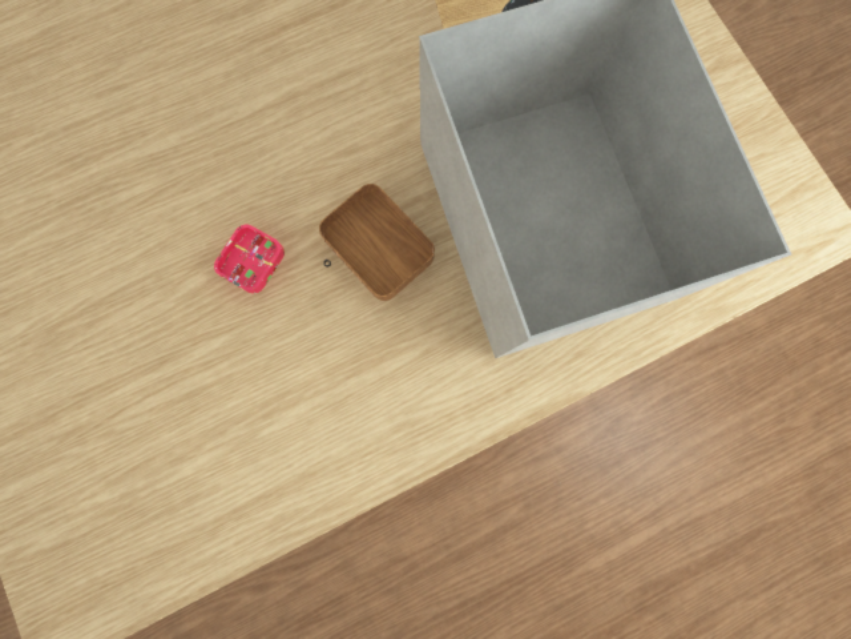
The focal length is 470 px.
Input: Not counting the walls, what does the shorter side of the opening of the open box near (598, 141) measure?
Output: about 11in
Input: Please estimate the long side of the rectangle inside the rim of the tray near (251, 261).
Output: about 3in
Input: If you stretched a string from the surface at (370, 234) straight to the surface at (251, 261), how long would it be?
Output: about 7in
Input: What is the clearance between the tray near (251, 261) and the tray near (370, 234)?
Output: about 2in
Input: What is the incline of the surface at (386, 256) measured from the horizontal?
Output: about 0 deg
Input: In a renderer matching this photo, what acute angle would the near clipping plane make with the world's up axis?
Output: about 81 deg
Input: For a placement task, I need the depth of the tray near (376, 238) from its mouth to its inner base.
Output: about 1in
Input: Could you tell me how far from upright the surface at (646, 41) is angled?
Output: about 0 deg
